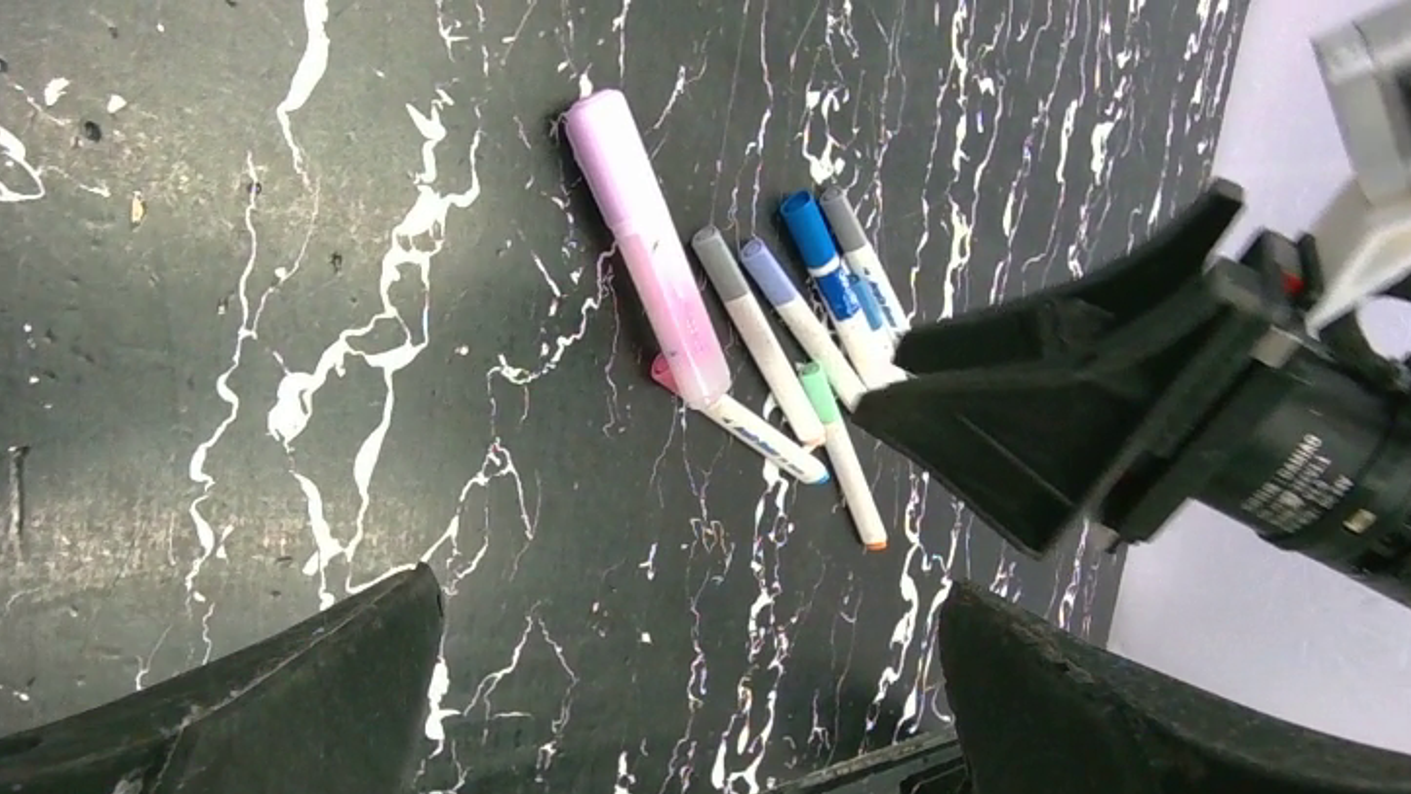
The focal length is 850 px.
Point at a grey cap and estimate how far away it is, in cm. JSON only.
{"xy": [713, 248], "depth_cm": 33.6}
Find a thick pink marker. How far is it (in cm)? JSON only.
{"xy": [604, 135], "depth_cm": 28.0}
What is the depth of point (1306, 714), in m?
0.715
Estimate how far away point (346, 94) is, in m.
0.239
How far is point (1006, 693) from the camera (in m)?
0.113
